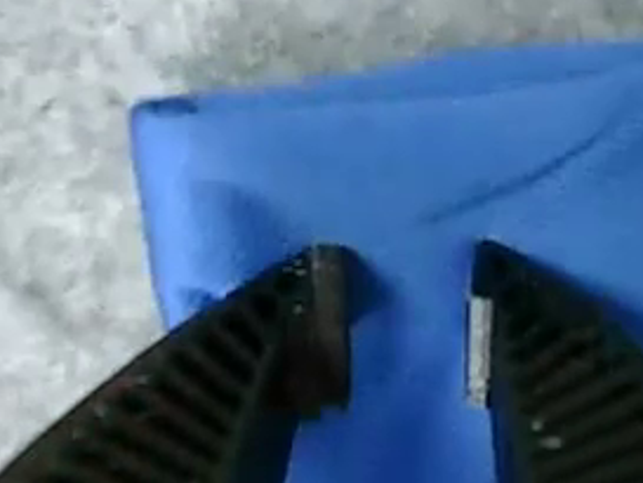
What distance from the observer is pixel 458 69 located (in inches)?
4.52

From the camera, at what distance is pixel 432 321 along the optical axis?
0.125 meters

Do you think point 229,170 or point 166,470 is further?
point 229,170

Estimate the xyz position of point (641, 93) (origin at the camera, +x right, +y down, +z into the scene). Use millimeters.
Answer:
(35, -16, 113)

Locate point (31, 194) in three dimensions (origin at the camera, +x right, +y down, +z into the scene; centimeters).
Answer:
(-3.3, -0.5, 12.3)

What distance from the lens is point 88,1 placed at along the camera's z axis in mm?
114

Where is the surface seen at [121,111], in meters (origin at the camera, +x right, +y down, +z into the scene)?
(-0.022, -0.014, 0.120)

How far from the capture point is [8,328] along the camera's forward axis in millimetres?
130

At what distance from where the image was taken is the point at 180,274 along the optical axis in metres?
0.123

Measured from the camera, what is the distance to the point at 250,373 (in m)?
0.109

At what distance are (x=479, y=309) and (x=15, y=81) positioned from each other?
0.186ft

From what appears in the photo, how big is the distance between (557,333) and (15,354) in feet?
0.208

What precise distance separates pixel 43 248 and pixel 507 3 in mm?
59

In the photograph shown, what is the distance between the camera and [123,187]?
0.402ft

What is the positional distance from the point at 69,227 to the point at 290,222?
2.6 centimetres

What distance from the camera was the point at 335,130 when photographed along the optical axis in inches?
4.57

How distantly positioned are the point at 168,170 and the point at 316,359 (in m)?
0.026

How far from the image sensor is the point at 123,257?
0.126 meters
